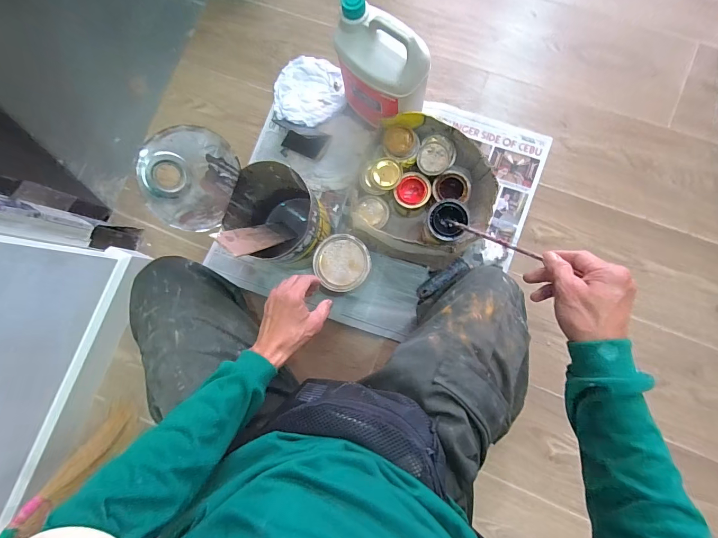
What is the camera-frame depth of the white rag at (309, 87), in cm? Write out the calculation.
Edge pixels: (273, 91), (344, 91)
Physical span across the view ≈ 16.6 cm
Apparent span = 344 - 273 = 71 px
Focal length ≈ 330 px
Depth = focal length · physical span / apparent span = 330 · 16.6 / 71 = 77.2 cm
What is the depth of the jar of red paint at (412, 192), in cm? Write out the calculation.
Edge pixels: (412, 172), (412, 211)
Physical span across the view ≈ 8.2 cm
Apparent span = 211 - 172 = 39 px
Depth = focal length · physical span / apparent span = 330 · 8.2 / 39 = 69.4 cm
